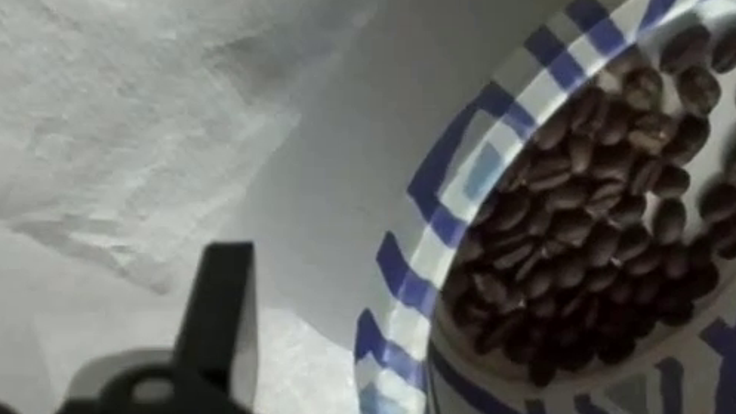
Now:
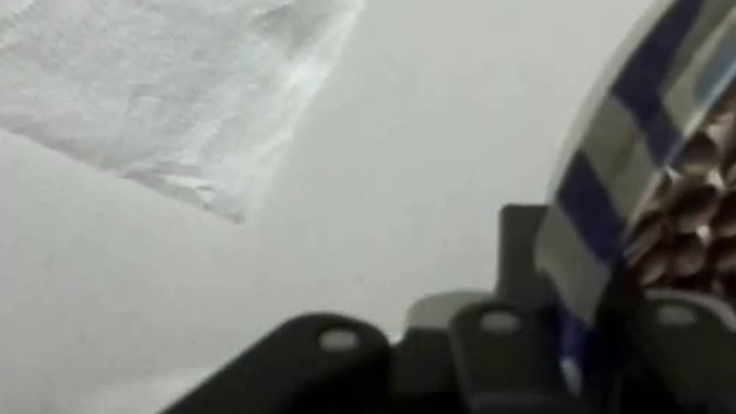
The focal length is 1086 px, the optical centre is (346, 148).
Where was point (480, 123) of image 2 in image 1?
hidden
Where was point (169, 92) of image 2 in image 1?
[87, 130]
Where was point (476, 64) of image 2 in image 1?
hidden
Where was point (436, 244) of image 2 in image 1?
hidden
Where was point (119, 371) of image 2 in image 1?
out of view
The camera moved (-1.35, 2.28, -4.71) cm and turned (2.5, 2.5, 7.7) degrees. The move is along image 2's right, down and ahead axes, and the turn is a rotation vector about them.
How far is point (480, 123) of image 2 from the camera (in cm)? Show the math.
In image 1: hidden, so can't triangulate
Depth ≈ 27.2 cm
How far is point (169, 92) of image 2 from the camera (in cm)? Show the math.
In image 1: (87, 130)
Lens distortion: small
Without the rotation = (87, 130) rotated by (-2.5, -2.5, -7.7) degrees = (39, 216)
Parallax in x = 39 - 169 = -130 px
Pixels from centre = 39 - 346 = -307 px
Depth = (focal length · move right - pixels from centre · move ahead) / parallax = (1086 · (-1.35) - (-307) · (-4.71)) / (-130) = (-1466.1 - 1445.97) / (-130) = -2912.07 / (-130) = 22.4 cm
